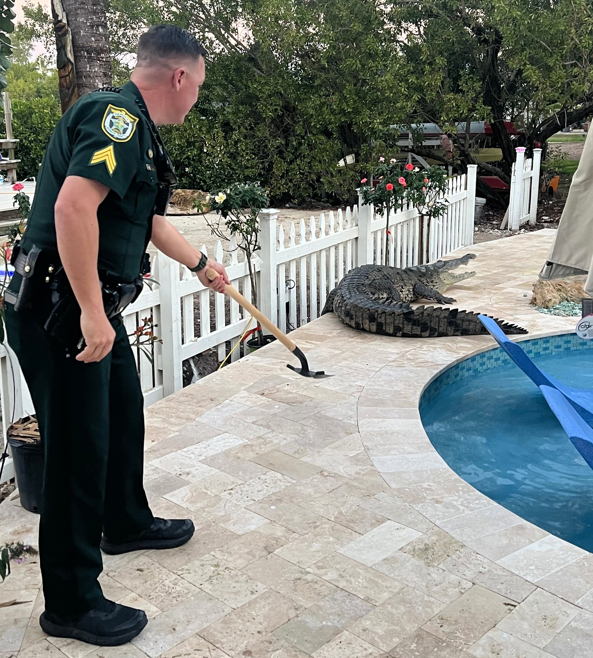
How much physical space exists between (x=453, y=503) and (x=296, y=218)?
1107cm

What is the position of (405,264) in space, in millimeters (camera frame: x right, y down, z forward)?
(1333, -780, 8352)

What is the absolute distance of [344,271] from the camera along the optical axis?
716cm

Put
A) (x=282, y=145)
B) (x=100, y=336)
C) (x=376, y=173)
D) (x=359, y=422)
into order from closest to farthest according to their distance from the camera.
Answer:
(x=100, y=336), (x=359, y=422), (x=376, y=173), (x=282, y=145)

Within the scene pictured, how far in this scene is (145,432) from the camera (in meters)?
3.91

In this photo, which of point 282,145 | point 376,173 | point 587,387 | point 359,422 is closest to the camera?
point 359,422

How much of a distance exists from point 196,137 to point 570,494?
42.8 feet

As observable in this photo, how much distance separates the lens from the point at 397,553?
273 centimetres

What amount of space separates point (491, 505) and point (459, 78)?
12.7 metres

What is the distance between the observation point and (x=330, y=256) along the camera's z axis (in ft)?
22.2

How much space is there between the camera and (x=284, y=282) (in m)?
6.00

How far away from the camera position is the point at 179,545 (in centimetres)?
279

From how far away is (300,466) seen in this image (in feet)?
11.5

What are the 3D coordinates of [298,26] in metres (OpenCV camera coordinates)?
(0.03, -5.92, 13.42)

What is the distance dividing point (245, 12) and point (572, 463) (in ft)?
43.2

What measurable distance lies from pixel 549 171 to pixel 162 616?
15.3 metres

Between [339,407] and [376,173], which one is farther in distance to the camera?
[376,173]

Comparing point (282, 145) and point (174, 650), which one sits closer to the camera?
point (174, 650)

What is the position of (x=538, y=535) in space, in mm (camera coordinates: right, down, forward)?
(1003, 858, 2844)

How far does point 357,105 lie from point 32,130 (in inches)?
320

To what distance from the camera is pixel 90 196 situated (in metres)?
1.99

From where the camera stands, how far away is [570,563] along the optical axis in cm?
264

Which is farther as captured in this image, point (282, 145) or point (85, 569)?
point (282, 145)
